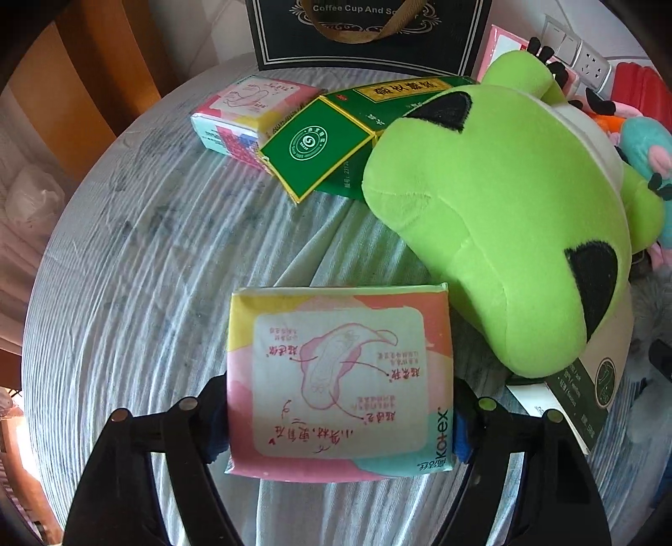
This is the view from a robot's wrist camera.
Q: Seen from the camera, which is farther off, the spot at pixel column 228, row 229 or the spot at pixel column 520, row 298?
A: The spot at pixel column 228, row 229 sits farther back.
Q: From the camera, how far is the spot at pixel column 389, row 384?
A: The depth is 8 centimeters.
Q: How far from the camera would you say the spot at pixel column 319, row 464 is?
A: It's about 7 centimeters away.
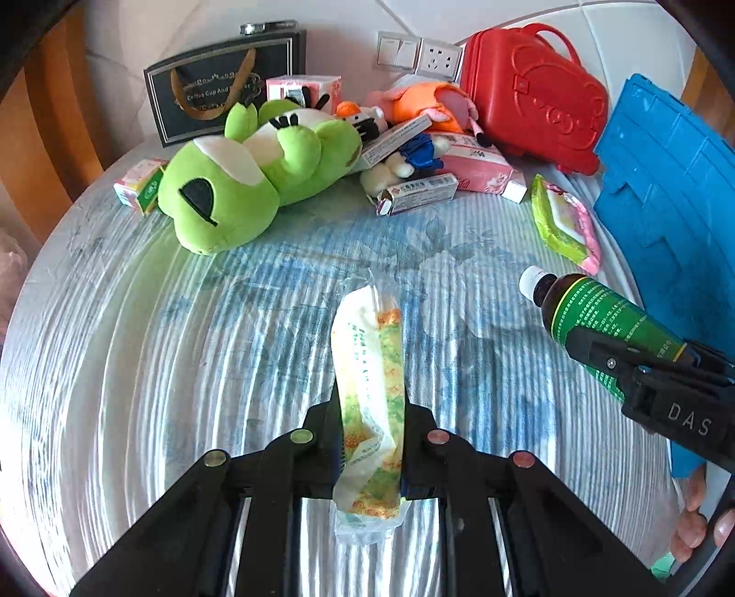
Q: Seen from the camera, which is farther off, the spot at pixel column 352, row 487 or the spot at pixel column 538, row 415?
A: The spot at pixel column 538, row 415 sits farther back.
Q: From the camera, how far is the spot at pixel column 509, row 363?
A: The depth is 22 centimeters.
Q: How far from the camera would you say the spot at pixel column 468, row 518 is?
A: It's about 5 centimeters away.
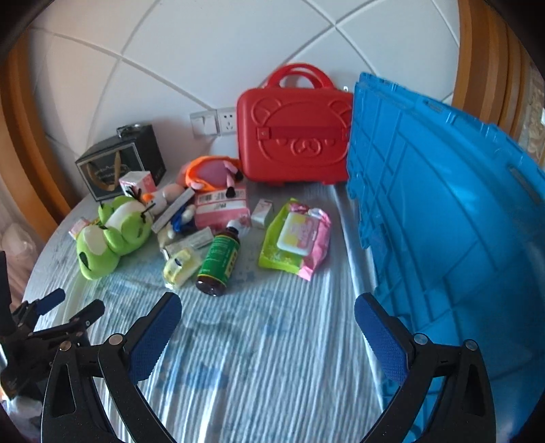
Q: Seen from the camera, which is farther off, the spot at pixel column 131, row 211 or the spot at pixel column 417, row 215?
A: The spot at pixel column 131, row 211 sits farther back.
Q: From the camera, how far is the spot at pixel column 245, row 111?
A: The depth is 37 centimeters.
Q: How far from the camera would you say the spot at pixel column 165, row 102 is?
A: It's about 45 centimeters away.
